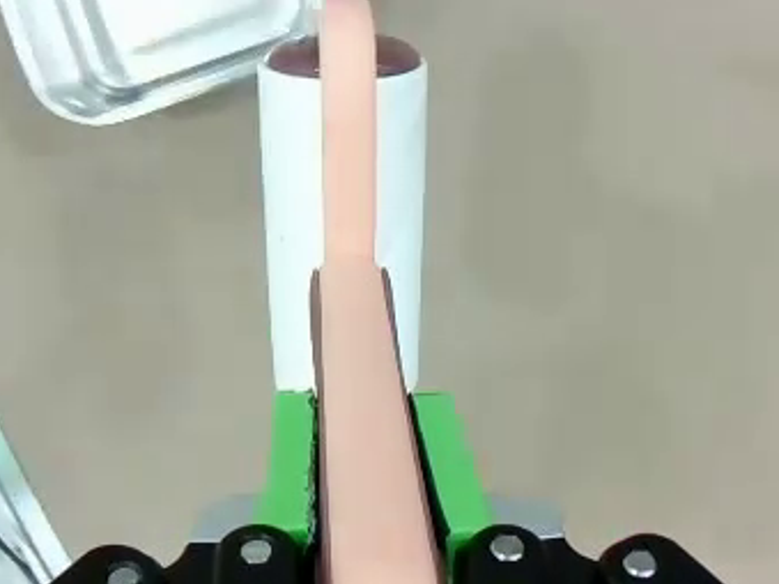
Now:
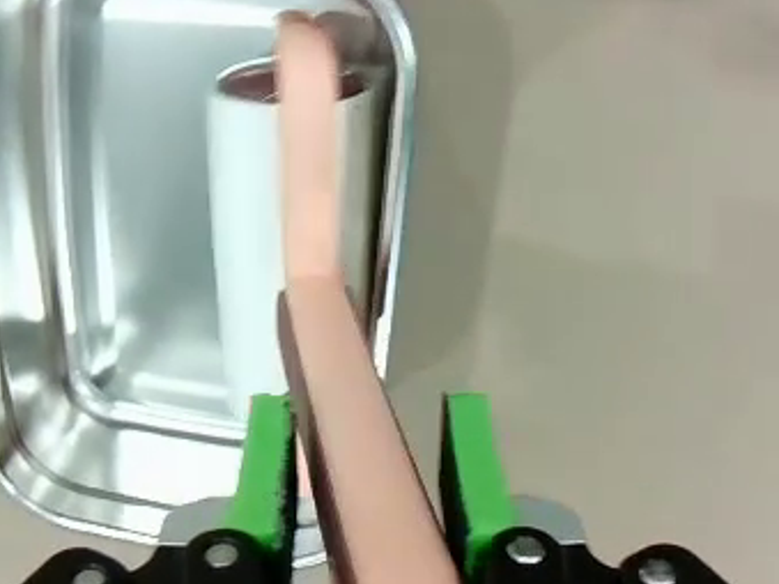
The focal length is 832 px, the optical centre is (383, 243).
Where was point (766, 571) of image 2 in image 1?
[684, 37]
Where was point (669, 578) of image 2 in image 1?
on the gripper
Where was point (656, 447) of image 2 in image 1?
out of view
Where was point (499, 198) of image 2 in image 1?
out of view
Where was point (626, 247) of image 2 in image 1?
out of view
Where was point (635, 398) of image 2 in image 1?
out of view
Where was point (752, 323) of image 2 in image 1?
out of view
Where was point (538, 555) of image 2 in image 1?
on the gripper
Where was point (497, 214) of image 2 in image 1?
out of view
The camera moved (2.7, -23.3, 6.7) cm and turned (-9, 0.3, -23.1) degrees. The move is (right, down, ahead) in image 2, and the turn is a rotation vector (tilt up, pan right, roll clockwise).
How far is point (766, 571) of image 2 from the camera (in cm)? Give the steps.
Match in image 1: (684, 37)
Lens distortion: too large to triangulate
Depth ≈ 30.8 cm
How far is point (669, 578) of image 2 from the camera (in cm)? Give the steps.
Match in image 1: it moves with the camera, so can't triangulate
Depth ≈ 9.9 cm
